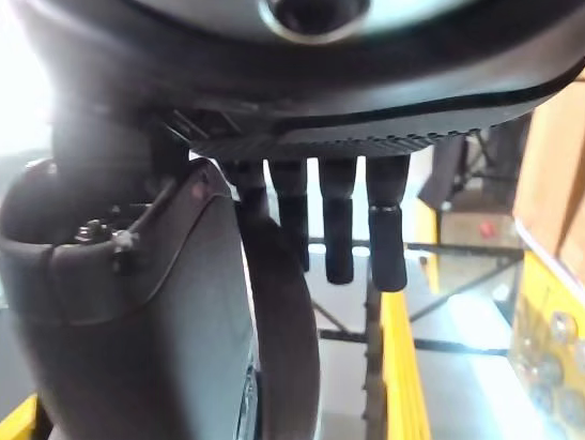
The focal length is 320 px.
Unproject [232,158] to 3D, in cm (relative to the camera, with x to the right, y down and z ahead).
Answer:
(-1.7, -1.7, 9.0)

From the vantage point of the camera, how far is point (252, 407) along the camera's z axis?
0.089 meters

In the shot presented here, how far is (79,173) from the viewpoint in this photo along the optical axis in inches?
2.36

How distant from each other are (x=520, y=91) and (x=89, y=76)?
0.077 meters

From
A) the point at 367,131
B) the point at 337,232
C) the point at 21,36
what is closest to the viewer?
the point at 21,36

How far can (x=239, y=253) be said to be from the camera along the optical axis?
0.088 m

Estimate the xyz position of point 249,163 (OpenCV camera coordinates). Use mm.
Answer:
(-16, -21, 117)

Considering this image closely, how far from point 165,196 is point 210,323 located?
2.8 cm

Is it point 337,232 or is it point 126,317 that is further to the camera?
point 337,232

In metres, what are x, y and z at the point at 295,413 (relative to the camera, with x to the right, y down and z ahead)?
(0.001, 0.058, 0.098)

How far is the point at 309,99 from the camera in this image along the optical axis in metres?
0.058

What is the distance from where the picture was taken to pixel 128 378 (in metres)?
0.054

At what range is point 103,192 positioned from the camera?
6.0cm

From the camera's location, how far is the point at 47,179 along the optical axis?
0.199ft

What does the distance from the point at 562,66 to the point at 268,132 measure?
0.056 meters

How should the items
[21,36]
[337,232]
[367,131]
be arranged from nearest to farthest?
1. [21,36]
2. [367,131]
3. [337,232]

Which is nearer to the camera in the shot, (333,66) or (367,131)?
(333,66)

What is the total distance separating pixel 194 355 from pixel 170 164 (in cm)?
3.8

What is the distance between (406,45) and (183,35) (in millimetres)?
35

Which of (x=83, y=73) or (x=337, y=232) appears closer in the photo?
(x=83, y=73)

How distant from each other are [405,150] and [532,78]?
0.035 m

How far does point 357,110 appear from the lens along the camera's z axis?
0.063 m

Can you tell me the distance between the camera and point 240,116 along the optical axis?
0.063 m
